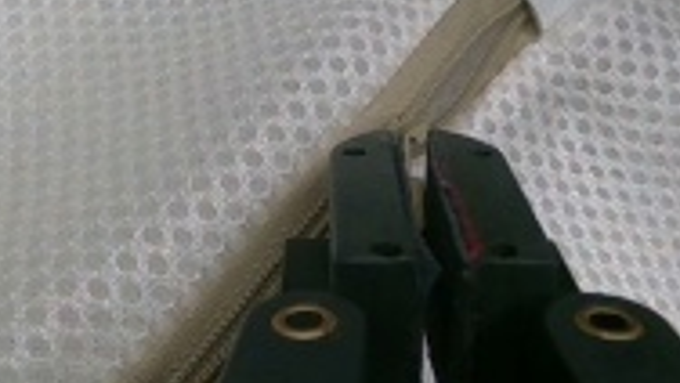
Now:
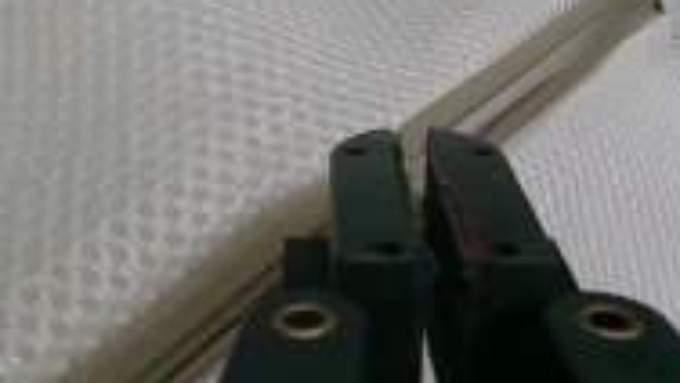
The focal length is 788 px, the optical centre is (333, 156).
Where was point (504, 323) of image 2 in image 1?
on the gripper
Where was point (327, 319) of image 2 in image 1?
on the gripper
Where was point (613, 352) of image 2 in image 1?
on the gripper
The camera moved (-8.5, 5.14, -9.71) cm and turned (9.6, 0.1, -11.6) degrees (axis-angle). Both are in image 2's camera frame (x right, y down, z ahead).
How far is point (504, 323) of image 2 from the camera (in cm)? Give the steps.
Match in image 1: it moves with the camera, so can't triangulate
Estimated depth ≈ 7.9 cm
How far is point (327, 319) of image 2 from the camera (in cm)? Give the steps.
Match in image 1: it moves with the camera, so can't triangulate
Estimated depth ≈ 7.5 cm
